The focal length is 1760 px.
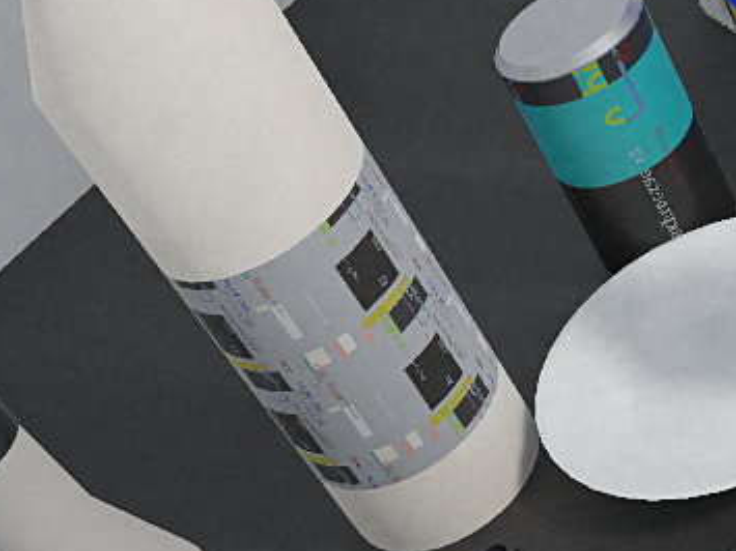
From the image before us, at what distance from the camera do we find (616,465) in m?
0.675

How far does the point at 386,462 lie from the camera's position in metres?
0.683

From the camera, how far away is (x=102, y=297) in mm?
1002

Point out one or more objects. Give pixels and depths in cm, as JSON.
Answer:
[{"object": "plate", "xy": [720, 357], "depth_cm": 70.6}]

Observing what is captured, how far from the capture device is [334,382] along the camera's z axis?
659mm

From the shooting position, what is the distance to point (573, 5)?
73.1 centimetres

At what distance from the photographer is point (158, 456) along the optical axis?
2.813 feet
